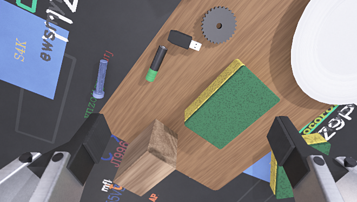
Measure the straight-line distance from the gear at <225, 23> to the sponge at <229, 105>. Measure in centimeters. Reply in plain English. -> The gear at <225, 23> and the sponge at <229, 105> are 9.0 cm apart.
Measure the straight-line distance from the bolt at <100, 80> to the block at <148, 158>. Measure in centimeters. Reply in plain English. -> The bolt at <100, 80> and the block at <148, 158> are 10.8 cm apart.
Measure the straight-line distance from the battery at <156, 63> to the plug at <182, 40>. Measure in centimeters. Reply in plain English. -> The battery at <156, 63> and the plug at <182, 40> are 4.0 cm apart.
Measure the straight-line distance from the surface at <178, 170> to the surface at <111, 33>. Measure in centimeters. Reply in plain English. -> The surface at <178, 170> and the surface at <111, 33> are 23.1 cm apart.
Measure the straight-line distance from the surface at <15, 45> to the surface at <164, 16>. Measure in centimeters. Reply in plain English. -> The surface at <15, 45> and the surface at <164, 16> are 17.2 cm apart.
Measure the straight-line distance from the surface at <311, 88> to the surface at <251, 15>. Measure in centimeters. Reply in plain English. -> The surface at <311, 88> and the surface at <251, 15> are 11.8 cm apart.
